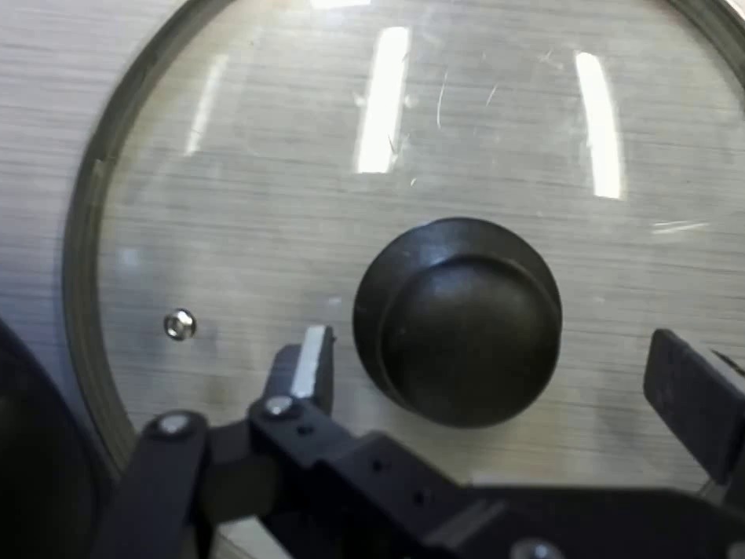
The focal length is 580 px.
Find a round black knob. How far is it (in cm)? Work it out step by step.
Position in the image: (458, 301)
Edges: (448, 424), (466, 218)
Span in the image = sqrt((466 - 448)^2 + (424 - 218)^2) = 207 px
True span: about 5.3 cm
Distance from the camera = focal length * true span / span in the image = 580 * 5.3 / 207 = 14.9 cm
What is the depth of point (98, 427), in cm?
20.0
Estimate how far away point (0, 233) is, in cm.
19.9
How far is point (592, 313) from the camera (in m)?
0.196
